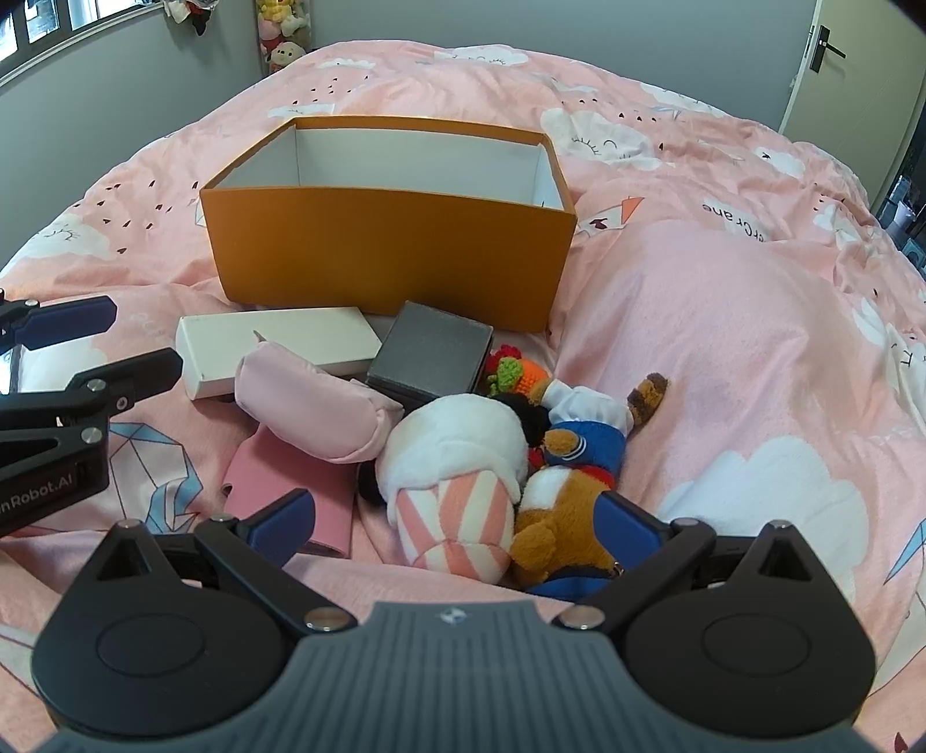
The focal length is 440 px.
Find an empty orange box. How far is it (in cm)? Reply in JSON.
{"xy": [388, 255], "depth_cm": 32.7}
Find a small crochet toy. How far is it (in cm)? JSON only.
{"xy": [515, 371], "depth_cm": 30.6}
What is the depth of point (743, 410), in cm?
20.5
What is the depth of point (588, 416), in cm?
22.8
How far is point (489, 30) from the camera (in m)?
1.47
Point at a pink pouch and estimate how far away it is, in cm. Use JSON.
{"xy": [313, 406], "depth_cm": 21.4}
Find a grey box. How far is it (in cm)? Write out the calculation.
Position in the image: (429, 354)
Edges: (382, 343), (476, 381)
Apparent size = √((476 - 382)² + (381 - 343)²) = 101 px
Physical size ≈ 7.4 cm
Depth = focal length × physical size / apparent size = 440 × 7.4 / 101 = 32.2 cm
